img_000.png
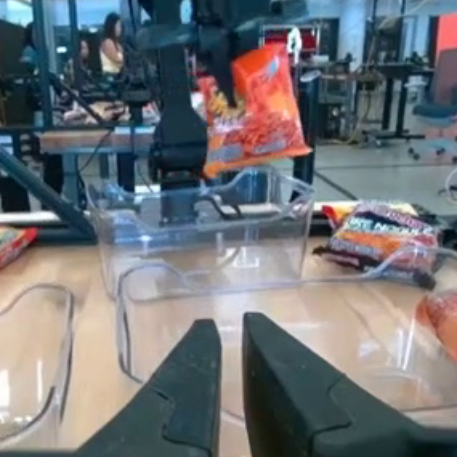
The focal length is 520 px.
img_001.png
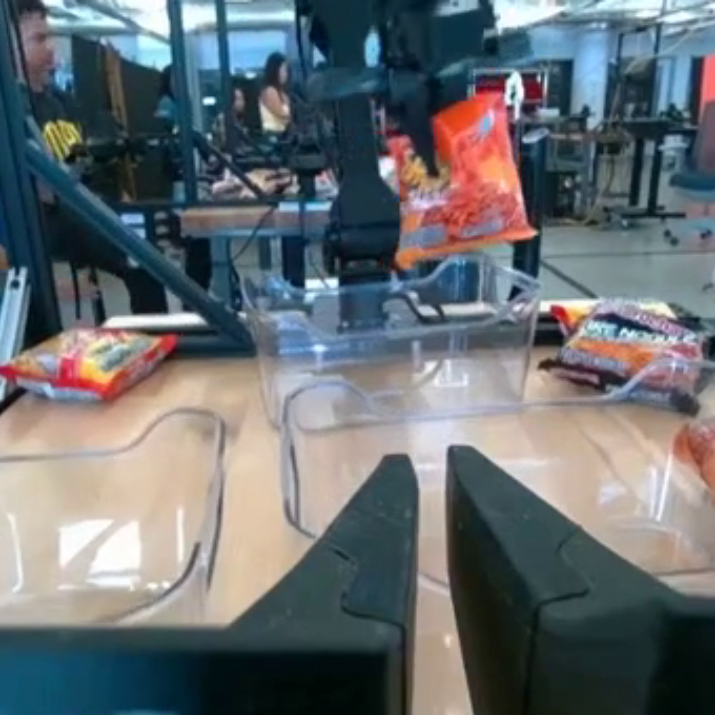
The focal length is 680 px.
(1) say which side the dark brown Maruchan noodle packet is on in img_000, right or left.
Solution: right
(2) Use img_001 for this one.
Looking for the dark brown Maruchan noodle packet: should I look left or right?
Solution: right
